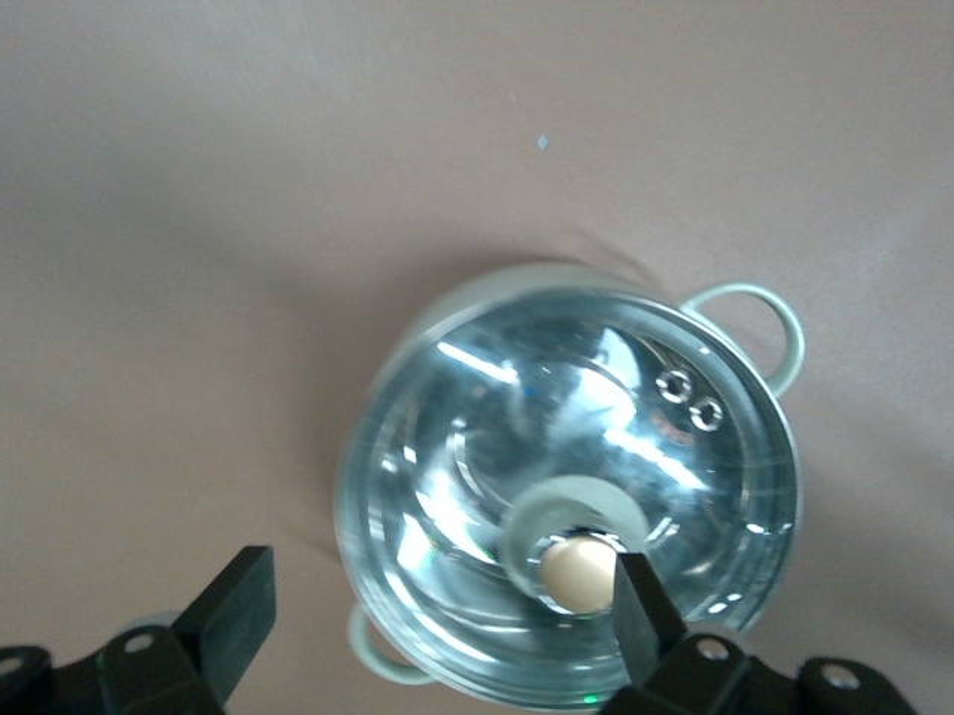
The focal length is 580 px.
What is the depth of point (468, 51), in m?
0.373
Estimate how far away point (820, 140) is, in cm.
38.0
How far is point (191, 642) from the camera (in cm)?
11.3
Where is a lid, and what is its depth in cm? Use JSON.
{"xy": [588, 417], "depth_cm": 39.1}
